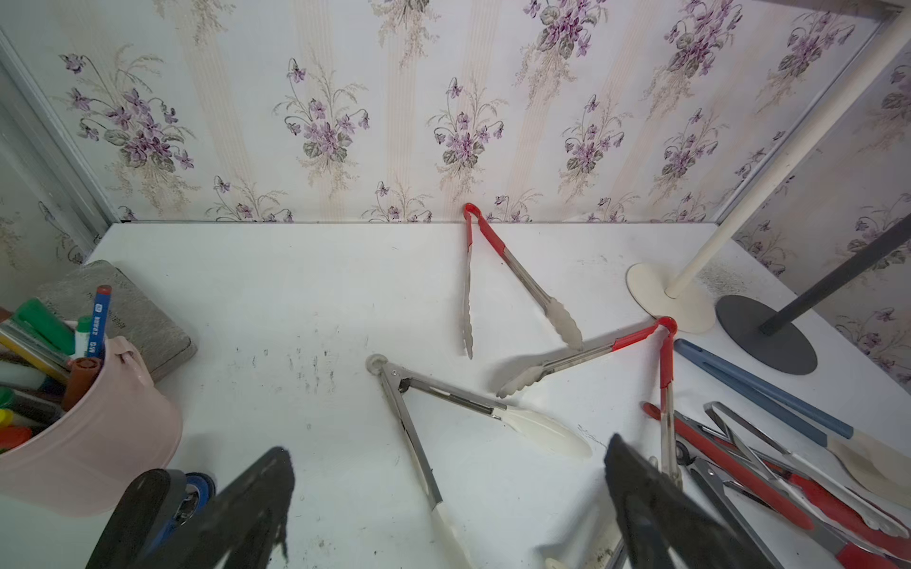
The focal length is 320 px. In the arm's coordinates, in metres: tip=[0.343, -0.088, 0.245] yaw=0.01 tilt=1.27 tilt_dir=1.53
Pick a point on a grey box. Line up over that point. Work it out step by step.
Grey box: pixel (124, 316)
Spot straight below the gripper: (410, 568)
Offset right in the picture ≈ -0.303 m
Offset up in the picture ≈ 0.176 m
Picture right, in the arm's axes = (cos(yaw), sin(yaw)) = (cos(0.01), sin(0.01)) = (1.000, 0.010)
Picture up, in the arm's axes = (-sin(yaw), cos(yaw)) = (-0.010, 1.000)
Move = offset right × picture right + offset up × picture up = -0.303 × (1.000, 0.010) + 0.176 × (-0.010, 1.000) = (-0.305, 0.173) m
Target = tip + move = (0.343, -0.088) + (-0.305, 0.173) = (0.038, 0.085) m
Distance to move = √((-0.305)² + 0.173²) = 0.351 m
Lined up already (within 0.02 m)? 0.351 ≥ 0.02, so no
